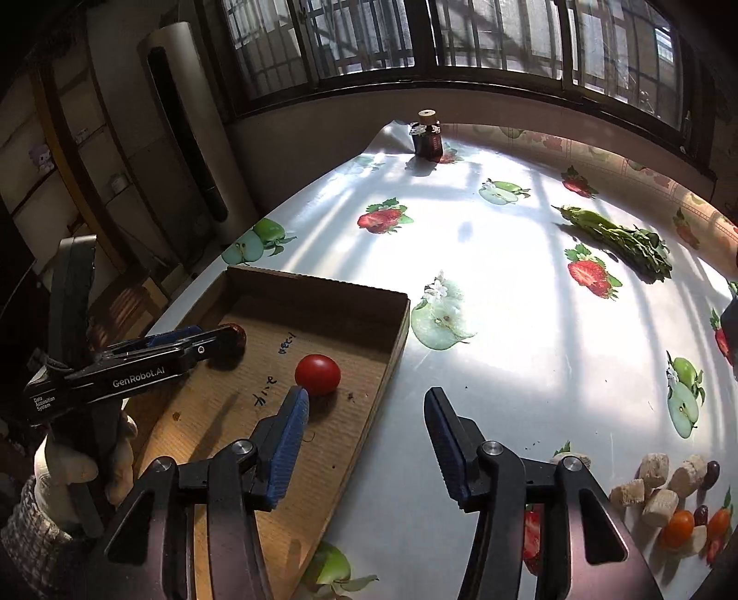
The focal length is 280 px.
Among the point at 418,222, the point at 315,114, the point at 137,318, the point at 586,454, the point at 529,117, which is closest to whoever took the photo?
the point at 586,454

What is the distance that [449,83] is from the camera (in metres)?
0.802

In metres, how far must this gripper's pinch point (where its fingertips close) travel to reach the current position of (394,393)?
0.076

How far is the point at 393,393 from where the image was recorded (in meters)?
0.200

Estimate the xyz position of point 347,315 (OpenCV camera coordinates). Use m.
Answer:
(-0.015, -0.003, 0.242)

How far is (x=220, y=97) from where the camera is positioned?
1.246 m

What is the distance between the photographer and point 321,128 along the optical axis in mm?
1220

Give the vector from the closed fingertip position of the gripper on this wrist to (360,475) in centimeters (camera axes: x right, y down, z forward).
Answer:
(-0.3, 6.6, 3.6)

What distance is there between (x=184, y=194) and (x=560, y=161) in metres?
1.995

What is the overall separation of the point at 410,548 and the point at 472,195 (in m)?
0.411

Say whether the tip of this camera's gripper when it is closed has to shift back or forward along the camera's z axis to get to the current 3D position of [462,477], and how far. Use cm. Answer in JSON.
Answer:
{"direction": "back", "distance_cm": 6.1}

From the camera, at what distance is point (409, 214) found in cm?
34.7

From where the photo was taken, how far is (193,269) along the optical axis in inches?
69.70

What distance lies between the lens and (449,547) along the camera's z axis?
12.4cm

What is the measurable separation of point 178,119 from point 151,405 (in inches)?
68.77

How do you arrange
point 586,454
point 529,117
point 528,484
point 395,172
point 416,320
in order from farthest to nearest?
point 529,117
point 395,172
point 416,320
point 586,454
point 528,484

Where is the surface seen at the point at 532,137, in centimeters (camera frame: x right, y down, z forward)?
(32.5, -35.0, 39.3)

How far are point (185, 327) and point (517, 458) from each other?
11.52 inches

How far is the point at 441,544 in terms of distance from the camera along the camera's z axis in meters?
0.127

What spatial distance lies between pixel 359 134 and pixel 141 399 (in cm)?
138.4

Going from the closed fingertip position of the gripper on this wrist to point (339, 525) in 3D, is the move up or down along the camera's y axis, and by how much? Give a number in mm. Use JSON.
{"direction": "down", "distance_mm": 94}

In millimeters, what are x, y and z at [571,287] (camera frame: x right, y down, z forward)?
(208, -32, 228)

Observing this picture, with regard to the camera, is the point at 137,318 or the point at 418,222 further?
the point at 137,318

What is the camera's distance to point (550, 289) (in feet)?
0.759

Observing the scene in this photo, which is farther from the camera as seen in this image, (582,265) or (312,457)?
(582,265)

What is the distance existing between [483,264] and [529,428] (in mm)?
168

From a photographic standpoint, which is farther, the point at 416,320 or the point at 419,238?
the point at 419,238
